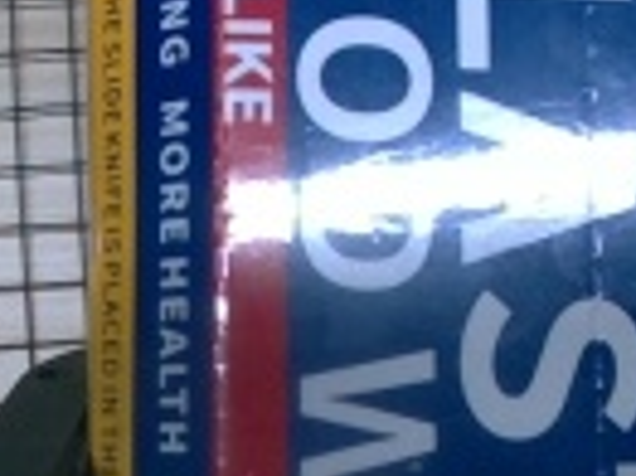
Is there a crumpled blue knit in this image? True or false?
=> false
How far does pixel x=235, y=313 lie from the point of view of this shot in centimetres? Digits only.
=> 7.7
